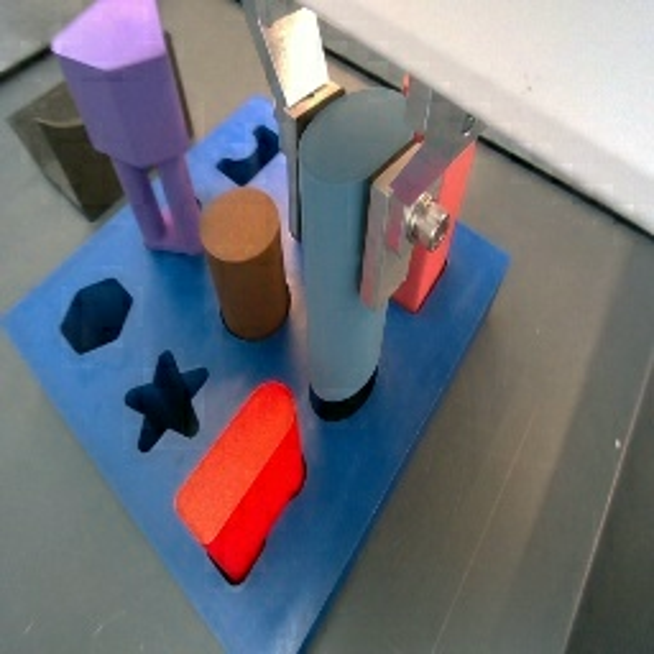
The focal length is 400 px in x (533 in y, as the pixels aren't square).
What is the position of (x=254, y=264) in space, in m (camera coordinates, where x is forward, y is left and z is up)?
(0.195, 0.032, 0.024)

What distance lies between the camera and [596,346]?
0.919ft

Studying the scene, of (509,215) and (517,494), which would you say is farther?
(509,215)

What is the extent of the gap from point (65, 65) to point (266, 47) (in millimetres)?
126

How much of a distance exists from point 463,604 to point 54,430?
267 millimetres

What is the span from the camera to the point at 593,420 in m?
0.257

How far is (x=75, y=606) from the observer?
8.64 inches

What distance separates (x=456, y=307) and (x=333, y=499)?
0.370 feet

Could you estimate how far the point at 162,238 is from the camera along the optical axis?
0.258m

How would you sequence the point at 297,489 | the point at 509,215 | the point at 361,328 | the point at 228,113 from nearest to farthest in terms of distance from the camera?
the point at 361,328
the point at 297,489
the point at 509,215
the point at 228,113

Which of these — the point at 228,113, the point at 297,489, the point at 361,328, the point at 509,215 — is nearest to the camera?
the point at 361,328

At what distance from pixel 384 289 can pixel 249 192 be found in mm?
108

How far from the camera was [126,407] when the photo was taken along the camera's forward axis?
0.215m

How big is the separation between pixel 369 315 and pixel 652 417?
21.2 cm

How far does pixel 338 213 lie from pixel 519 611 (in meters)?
0.196

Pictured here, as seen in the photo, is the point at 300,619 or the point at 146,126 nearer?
the point at 300,619

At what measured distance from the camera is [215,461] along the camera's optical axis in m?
0.149

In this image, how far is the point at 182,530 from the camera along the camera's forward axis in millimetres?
188

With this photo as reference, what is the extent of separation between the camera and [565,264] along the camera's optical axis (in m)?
0.313

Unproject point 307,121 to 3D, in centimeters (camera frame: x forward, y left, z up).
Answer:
(13.0, 0.4, 5.1)

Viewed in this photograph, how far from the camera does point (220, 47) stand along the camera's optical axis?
46.4cm

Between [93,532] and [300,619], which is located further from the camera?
[93,532]

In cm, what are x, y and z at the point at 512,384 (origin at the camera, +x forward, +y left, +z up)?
(26.9, -13.1, -2.8)
